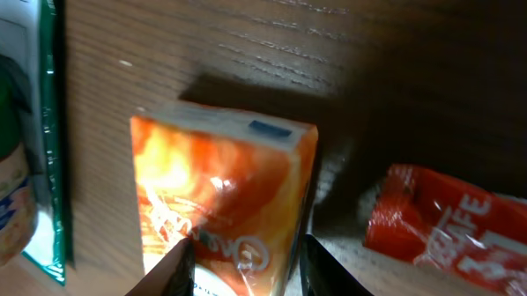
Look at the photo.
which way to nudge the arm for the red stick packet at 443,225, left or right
Relative to the end effector, the red stick packet at 443,225 falls on the right.
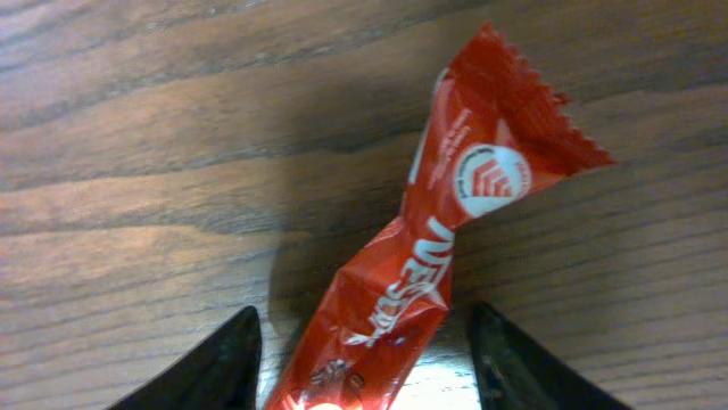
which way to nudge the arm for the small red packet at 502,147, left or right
Relative to the end effector, the small red packet at 502,147 falls on the right.
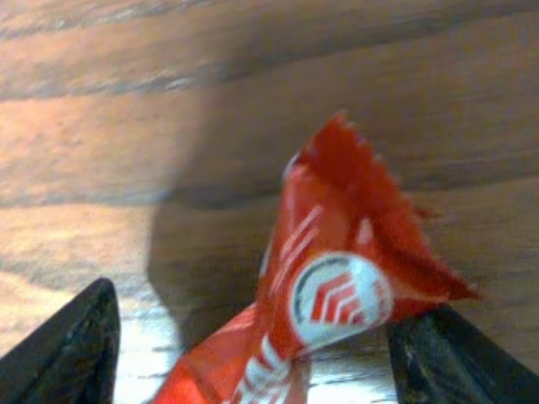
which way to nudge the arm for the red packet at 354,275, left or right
Relative to the end effector, the red packet at 354,275 falls on the right.
